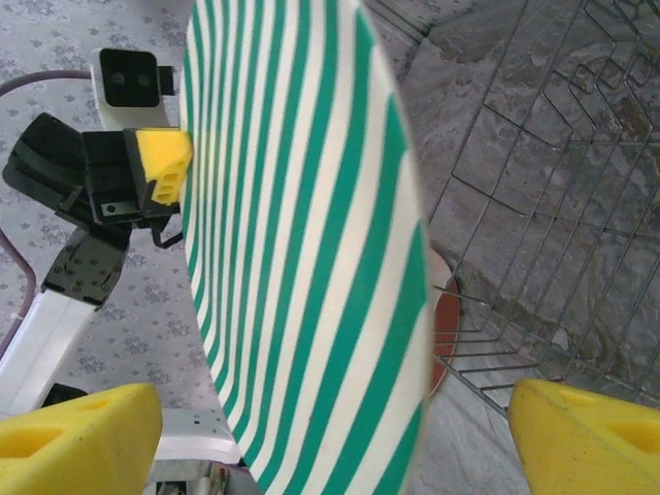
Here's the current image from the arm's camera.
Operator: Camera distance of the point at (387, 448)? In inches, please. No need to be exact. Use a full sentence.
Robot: The point at (387, 448) has a depth from the camera of 4 inches.
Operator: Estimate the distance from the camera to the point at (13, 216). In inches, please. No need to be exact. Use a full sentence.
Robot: The z-distance from the camera to the point at (13, 216) is 27 inches.
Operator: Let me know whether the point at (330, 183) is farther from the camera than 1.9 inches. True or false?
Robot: true
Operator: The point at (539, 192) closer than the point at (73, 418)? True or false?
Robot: false
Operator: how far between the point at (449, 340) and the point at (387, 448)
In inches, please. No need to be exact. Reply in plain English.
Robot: Straight-line distance, the point at (449, 340) to the point at (387, 448): 16 inches.
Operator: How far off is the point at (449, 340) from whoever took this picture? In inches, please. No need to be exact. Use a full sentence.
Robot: From the lens, the point at (449, 340) is about 19 inches away.
